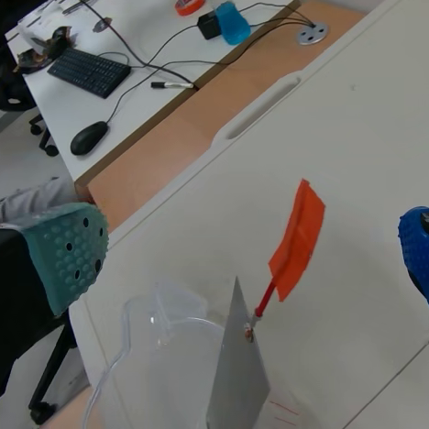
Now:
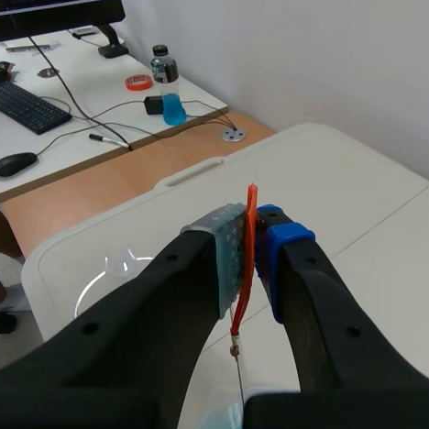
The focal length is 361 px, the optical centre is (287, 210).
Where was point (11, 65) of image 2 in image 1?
[68, 29]
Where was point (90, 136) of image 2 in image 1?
[152, 85]
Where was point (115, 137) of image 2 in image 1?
[176, 79]
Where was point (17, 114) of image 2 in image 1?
[82, 81]
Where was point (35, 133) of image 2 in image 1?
[101, 97]
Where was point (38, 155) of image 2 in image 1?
[108, 122]
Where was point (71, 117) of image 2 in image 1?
[130, 69]
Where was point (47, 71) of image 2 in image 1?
[100, 23]
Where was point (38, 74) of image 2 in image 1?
[94, 30]
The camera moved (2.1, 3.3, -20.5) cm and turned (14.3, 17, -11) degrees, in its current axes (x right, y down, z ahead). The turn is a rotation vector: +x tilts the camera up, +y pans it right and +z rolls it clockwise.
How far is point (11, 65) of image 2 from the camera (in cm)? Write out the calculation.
Match in image 1: (68, 29)
Lens distortion: too large to triangulate
Estimated depth ~ 131.4 cm
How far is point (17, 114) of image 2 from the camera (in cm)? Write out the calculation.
Match in image 1: (82, 81)
Lens distortion: too large to triangulate
Estimated depth ~ 108.9 cm
